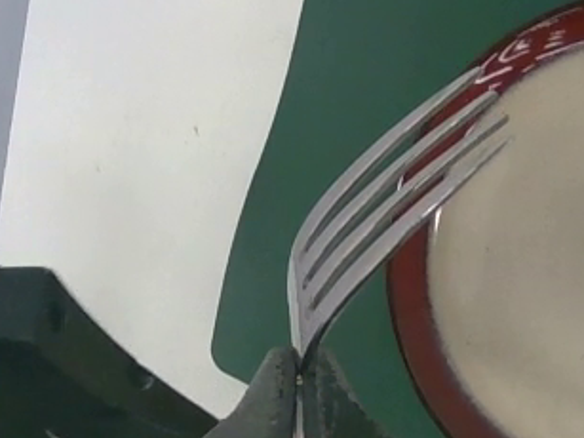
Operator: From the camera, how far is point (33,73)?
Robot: 686 mm.
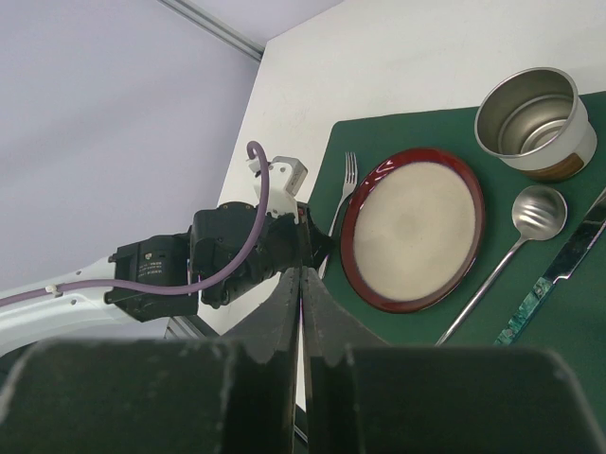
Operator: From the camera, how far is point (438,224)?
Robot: 416 mm.
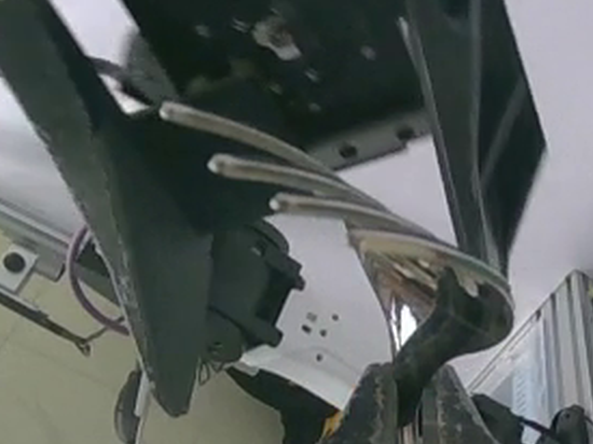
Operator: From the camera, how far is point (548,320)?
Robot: 952 mm.
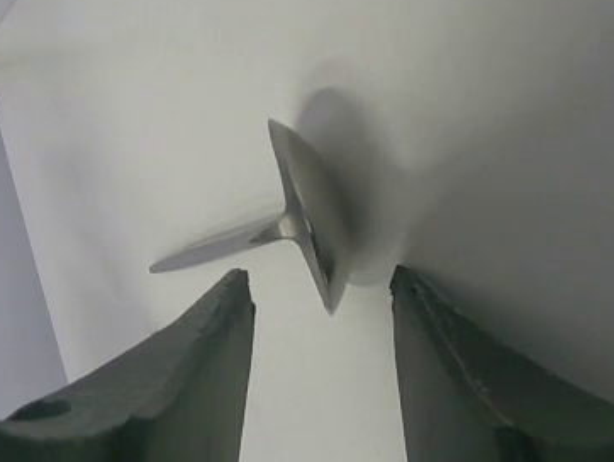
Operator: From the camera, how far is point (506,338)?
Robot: 129 mm.
